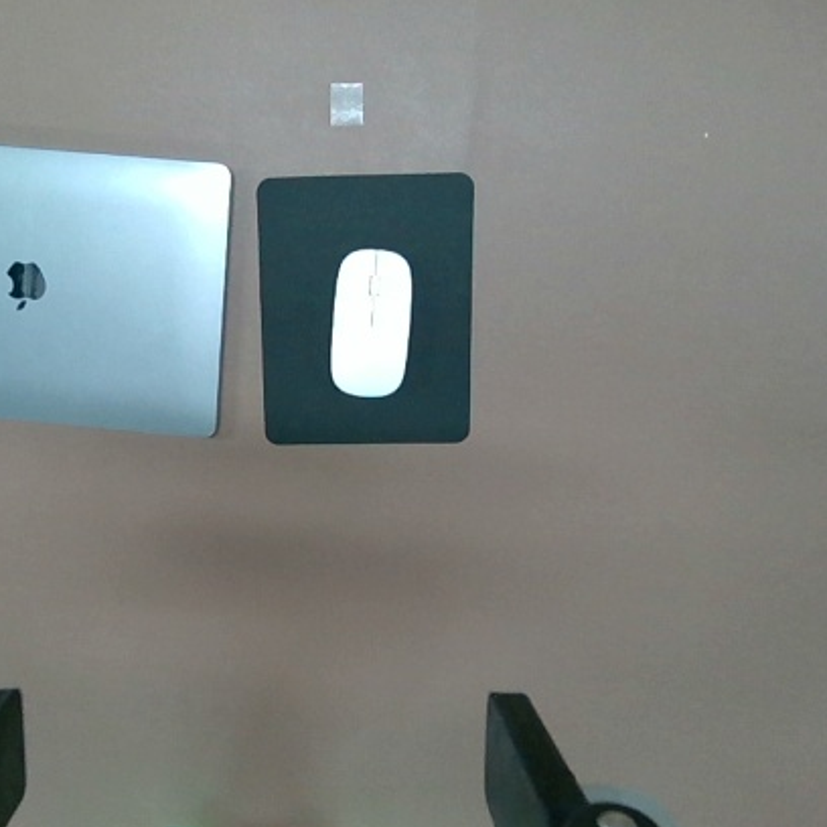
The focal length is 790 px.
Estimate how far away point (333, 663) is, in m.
0.674
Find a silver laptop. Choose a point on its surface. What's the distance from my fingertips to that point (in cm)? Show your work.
Where the fingertips would meet: pixel (257, 711), depth ≈ 16.4 cm
Silver laptop: pixel (41, 284), depth ≈ 60.7 cm
Ahead = object depth − fingertip depth = 60.7 − 16.4 = 44.3 cm
Right of the fingertips ≈ -19.5 cm
Down from the fingertips ≈ -16.2 cm
Straight-line distance = √(ahead² + right² + down²) = √(44.3² + (-19.5)² + (-16.2)²) = 51.0 cm
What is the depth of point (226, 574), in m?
0.662
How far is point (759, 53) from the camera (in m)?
0.558
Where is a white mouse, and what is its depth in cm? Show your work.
Position in the image: (373, 278)
Opposite edges: (367, 396), (375, 251)
Apparent span = √((375 − 367)² + (396 − 251)²) = 145 px
Real span ≈ 11.3 cm
Depth = focal length × real span / apparent span = 790 × 11.3 / 145 = 61.6 cm
